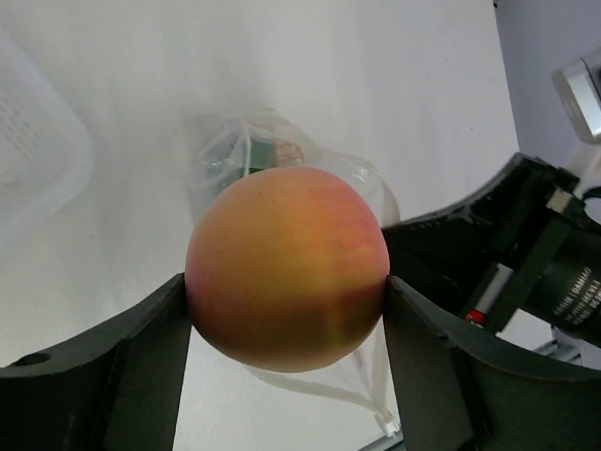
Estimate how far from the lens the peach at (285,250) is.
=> 11.8 centimeters
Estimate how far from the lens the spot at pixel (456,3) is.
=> 69.1 centimeters
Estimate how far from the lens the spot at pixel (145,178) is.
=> 39.0 centimeters
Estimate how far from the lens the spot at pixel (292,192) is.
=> 12.7 centimeters
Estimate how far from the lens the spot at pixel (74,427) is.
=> 6.4 centimeters
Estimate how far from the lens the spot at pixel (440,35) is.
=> 65.7 centimeters
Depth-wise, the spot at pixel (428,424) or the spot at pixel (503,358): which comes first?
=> the spot at pixel (503,358)
